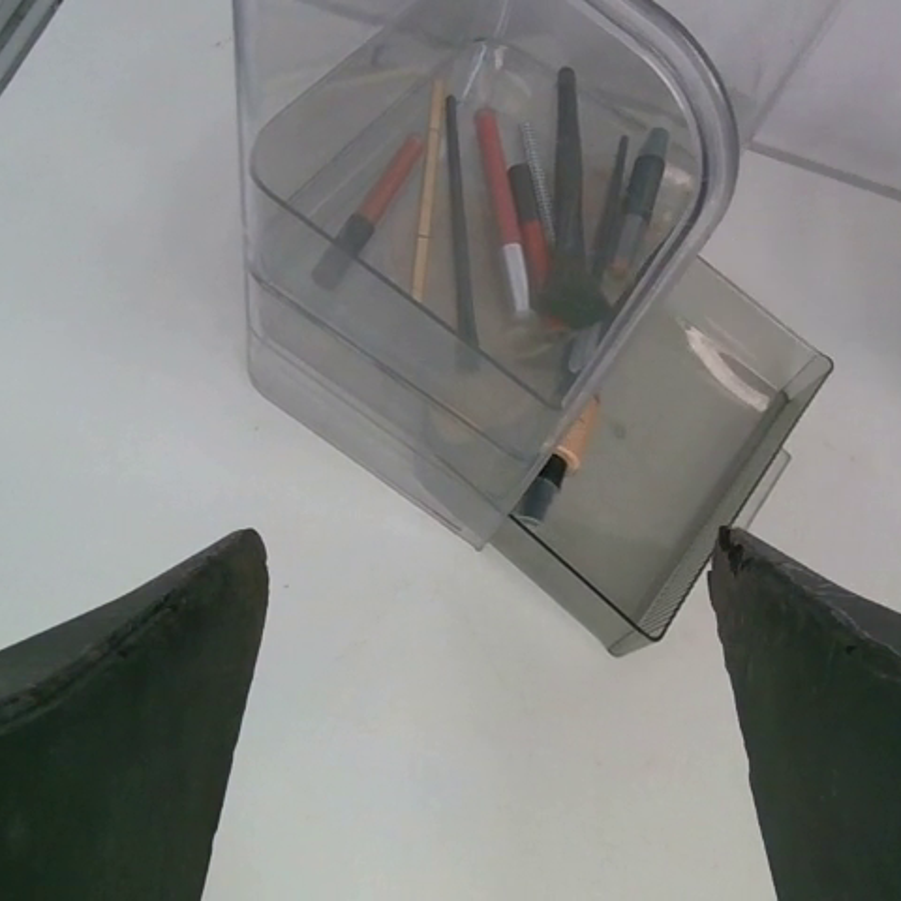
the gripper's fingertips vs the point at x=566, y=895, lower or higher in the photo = higher
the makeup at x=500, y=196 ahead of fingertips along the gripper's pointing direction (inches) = 11.5
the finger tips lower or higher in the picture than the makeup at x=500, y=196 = lower
